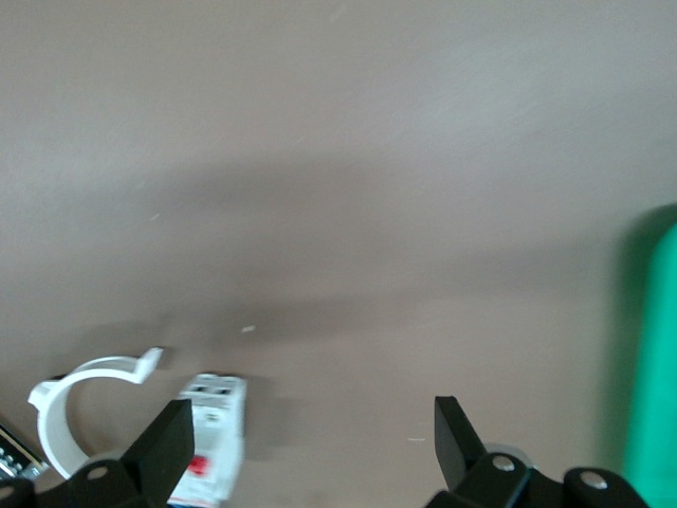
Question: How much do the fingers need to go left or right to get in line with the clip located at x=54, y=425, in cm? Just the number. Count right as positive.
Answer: -21.3

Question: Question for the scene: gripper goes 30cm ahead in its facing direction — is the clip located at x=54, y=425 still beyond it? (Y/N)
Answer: N

